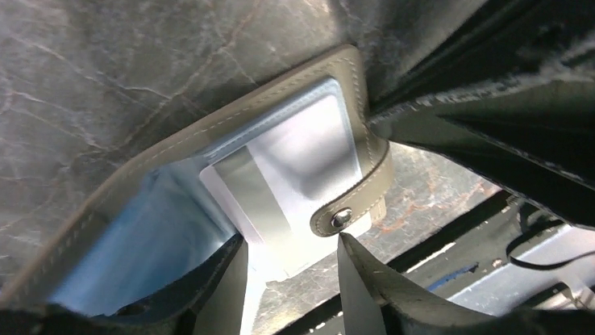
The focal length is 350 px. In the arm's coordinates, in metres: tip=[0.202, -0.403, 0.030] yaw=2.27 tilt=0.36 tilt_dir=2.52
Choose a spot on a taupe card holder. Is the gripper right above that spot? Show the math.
Taupe card holder: at (34, 284)
Going straight down, the gripper lands at: (292, 236)
Offset right in the picture ≈ -0.081 m
Offset up in the picture ≈ 0.034 m (as if seen from straight overhead; perspective puts the point's pixel below the landing spot)
Picture right, in the arm's axes = (cos(yaw), sin(yaw)) = (cos(2.27), sin(2.27)) = (-0.644, 0.765)
Picture up, in the arm's axes = (-sin(yaw), cos(yaw)) = (-0.765, -0.644)
Move = offset right * picture right + offset up * picture up = -0.081 * (-0.644, 0.765) + 0.034 * (-0.765, -0.644) = (0.026, -0.084) m
Target = tip + move = (0.202, -0.403) + (0.026, -0.084) = (0.228, -0.487) m
Distance to move = sqrt(0.026^2 + (-0.084)^2) = 0.088 m
Lined up (within 0.02 m)? 0.088 >= 0.02, so no
